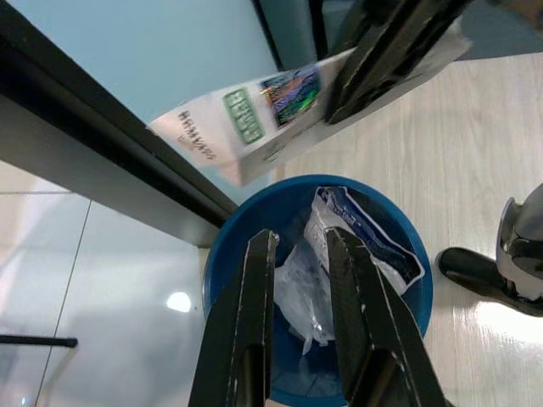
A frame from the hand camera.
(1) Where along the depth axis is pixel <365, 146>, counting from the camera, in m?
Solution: 0.808 meters
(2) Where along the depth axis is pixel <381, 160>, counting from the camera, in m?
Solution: 0.784 meters
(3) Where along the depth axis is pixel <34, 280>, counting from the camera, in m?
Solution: 0.930 meters
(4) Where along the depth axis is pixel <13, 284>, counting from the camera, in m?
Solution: 0.942 meters
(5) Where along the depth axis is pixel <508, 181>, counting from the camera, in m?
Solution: 0.691 meters
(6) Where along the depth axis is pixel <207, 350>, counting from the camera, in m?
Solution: 0.067 meters
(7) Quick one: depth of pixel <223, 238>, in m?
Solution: 0.492 meters
